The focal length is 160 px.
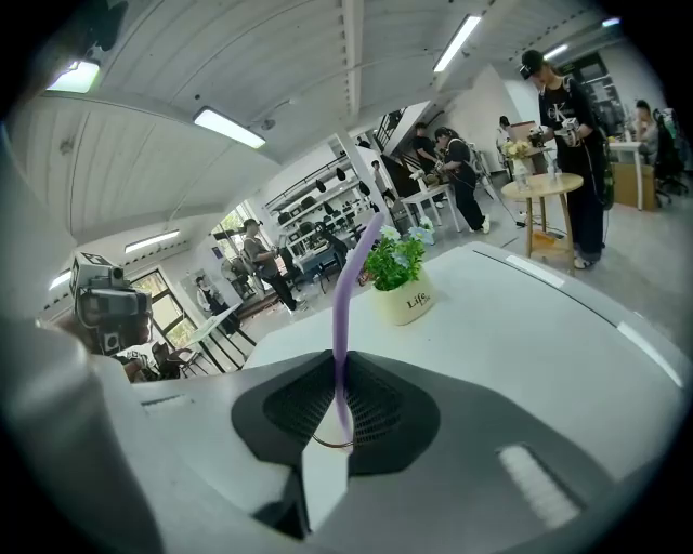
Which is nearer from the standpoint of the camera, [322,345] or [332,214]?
[322,345]

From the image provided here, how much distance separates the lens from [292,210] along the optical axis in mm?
3216

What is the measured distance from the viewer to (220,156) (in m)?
1.870

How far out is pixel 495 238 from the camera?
5.089 ft

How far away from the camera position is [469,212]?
1775 millimetres

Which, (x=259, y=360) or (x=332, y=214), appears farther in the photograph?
(x=332, y=214)

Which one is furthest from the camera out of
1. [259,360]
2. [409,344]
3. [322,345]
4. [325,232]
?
[325,232]

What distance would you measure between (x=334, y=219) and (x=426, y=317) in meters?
3.067

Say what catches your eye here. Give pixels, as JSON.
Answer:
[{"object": "purple straw", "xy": [347, 287]}]

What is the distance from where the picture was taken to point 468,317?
0.230 m

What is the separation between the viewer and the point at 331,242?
2432mm

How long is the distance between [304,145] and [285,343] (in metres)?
3.822

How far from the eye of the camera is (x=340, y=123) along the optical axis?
2650 mm

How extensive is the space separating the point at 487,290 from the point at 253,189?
4.417 meters

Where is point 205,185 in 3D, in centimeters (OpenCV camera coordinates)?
(-256.8, -164.6, 229.1)

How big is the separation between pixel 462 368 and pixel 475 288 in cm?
17.1

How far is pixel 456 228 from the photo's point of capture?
7.543 ft

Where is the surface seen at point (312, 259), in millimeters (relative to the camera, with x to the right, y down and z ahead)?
(-496, -237, 2586)
